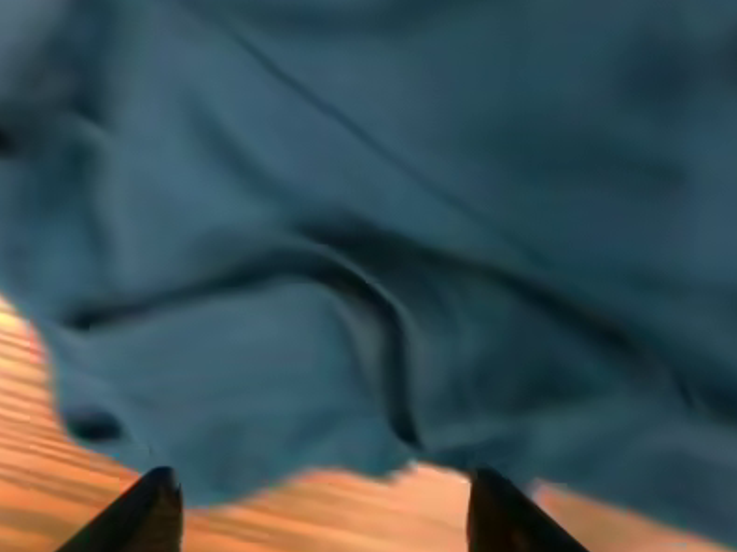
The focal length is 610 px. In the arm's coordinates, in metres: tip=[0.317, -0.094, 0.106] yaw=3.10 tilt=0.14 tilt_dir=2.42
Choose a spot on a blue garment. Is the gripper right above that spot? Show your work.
Blue garment: pixel (446, 206)
Spot straight below the gripper: (288, 198)
Offset right in the picture ~ 0.053 m
Offset up in the picture ~ -0.005 m
Picture right, in the arm's axes = (cos(yaw), sin(yaw)) = (cos(3.10), sin(3.10)) = (-0.999, 0.042)
Picture up, in the arm's axes = (-sin(yaw), cos(yaw)) = (-0.042, -0.999)
Move = offset right * picture right + offset up * picture up = 0.053 * (-0.999, 0.042) + (-0.005) * (-0.042, -0.999) = (-0.053, 0.007) m
New position = tip + move = (0.317, -0.094) + (-0.053, 0.007) = (0.264, -0.087) m
Length of the move = sqrt((-0.053)**2 + 0.007**2) = 0.053 m
Lined up (within 0.02 m)? 0.053 >= 0.02, so no
